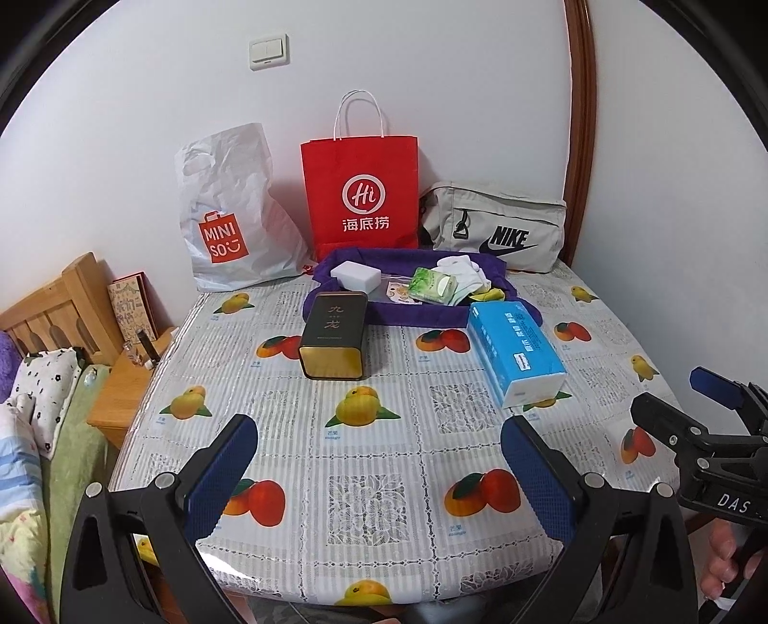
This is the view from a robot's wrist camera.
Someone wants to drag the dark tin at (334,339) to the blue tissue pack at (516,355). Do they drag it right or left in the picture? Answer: Right.
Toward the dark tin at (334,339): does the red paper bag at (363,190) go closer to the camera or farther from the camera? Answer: Closer.
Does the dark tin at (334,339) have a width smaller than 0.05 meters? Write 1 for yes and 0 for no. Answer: 0
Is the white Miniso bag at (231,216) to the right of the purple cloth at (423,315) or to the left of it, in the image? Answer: Left.
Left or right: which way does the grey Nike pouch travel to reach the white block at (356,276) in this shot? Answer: Left.
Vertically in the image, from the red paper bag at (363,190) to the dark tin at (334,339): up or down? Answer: Down.
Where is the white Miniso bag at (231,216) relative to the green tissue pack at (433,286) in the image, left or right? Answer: Left.
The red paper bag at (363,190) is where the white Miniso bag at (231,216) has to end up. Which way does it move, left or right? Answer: Right.
